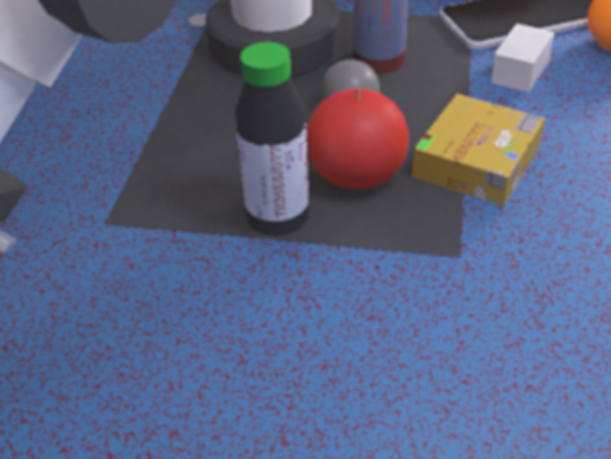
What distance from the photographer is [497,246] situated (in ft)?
1.890

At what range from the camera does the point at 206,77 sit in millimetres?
744

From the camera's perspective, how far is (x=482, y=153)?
0.606 m

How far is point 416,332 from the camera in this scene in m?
0.523

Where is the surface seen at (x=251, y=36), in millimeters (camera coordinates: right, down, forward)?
(-46, -167, 726)

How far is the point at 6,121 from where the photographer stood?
1.422ft

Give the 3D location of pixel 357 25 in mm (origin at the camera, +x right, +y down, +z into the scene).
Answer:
(45, -175, 719)

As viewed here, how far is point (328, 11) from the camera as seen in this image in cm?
75.3

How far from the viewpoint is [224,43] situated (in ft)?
2.388

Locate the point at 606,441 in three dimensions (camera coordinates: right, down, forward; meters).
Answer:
(0.165, 0.116, 0.462)

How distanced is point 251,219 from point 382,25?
22.5 cm

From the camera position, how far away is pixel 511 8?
80.0cm

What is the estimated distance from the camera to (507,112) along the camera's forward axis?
64.2 cm
